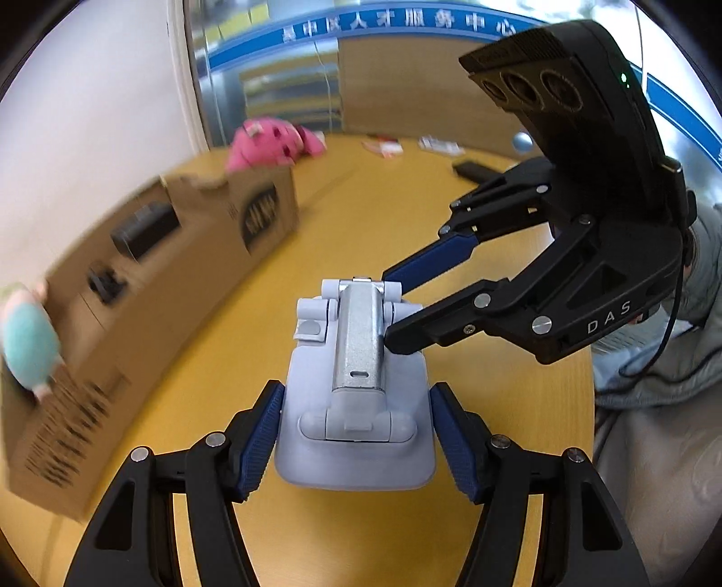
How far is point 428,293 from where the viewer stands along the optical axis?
254 mm

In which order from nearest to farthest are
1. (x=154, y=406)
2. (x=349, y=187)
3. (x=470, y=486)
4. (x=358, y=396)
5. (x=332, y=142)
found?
(x=470, y=486) → (x=358, y=396) → (x=154, y=406) → (x=349, y=187) → (x=332, y=142)

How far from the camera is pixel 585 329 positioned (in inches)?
2.67

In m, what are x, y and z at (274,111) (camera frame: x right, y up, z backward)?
(-0.298, 0.716, -0.774)

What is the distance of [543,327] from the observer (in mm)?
76

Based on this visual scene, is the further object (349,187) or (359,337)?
(349,187)

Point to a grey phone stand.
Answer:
(357, 397)

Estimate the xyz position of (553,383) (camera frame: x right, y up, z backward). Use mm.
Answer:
(160, -59, -179)

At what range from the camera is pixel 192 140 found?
81.6 cm

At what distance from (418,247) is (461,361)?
0.151 metres

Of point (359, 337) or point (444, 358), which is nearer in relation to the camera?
point (359, 337)

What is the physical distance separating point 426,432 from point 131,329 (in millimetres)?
204

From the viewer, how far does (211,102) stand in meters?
0.771

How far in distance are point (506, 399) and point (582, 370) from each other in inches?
3.60

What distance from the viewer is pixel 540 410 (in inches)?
6.56

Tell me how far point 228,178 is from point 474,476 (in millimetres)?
425

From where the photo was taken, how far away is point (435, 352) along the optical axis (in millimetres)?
210

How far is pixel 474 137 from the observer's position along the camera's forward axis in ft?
2.012
